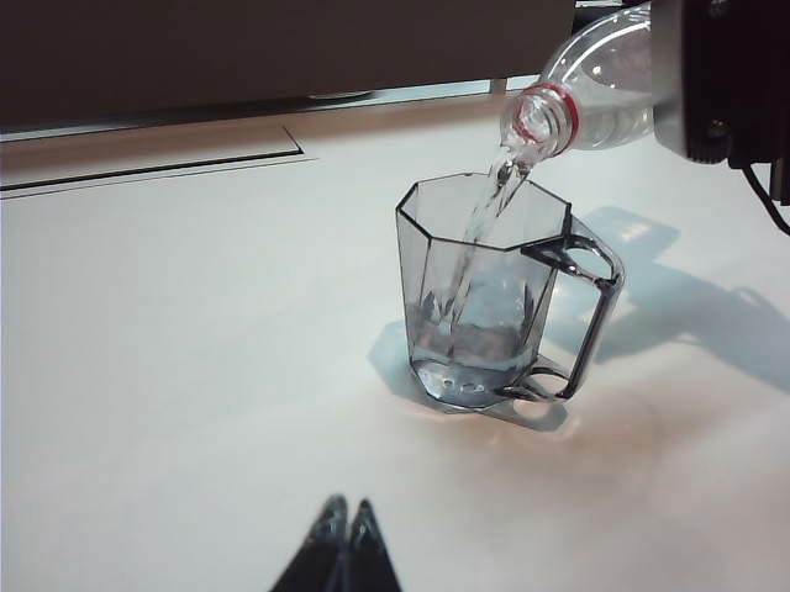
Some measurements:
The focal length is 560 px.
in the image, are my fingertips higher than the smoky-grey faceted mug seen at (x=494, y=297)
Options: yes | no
no
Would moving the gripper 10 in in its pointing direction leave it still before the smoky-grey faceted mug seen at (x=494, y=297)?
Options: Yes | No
No
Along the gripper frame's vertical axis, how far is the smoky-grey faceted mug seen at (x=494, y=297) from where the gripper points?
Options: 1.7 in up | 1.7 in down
1.7 in down
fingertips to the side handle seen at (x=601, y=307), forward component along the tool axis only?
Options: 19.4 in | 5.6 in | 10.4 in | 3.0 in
5.6 in
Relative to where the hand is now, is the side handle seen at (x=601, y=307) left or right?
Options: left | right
right
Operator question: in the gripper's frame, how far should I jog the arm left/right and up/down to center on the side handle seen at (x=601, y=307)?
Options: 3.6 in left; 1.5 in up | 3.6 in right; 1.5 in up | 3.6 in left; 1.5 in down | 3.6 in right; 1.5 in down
3.6 in right; 1.5 in down
